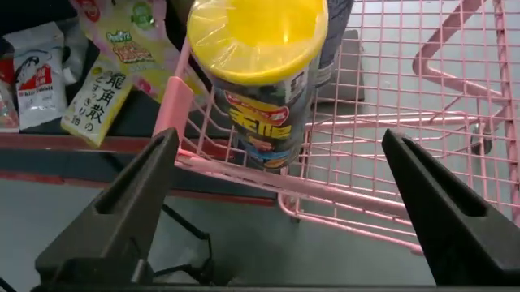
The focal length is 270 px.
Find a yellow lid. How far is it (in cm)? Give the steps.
Location: (257, 37)
Edge pixels: (190, 42), (322, 42)
Size in the image = 322 − 190 = 132 px
Physical size ≈ 6.4 cm
Distance = focal length × physical size ÷ size in the image = 270 × 6.4 ÷ 132 = 13.1 cm
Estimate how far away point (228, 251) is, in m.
0.91
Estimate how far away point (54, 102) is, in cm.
55.9
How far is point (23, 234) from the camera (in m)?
1.11
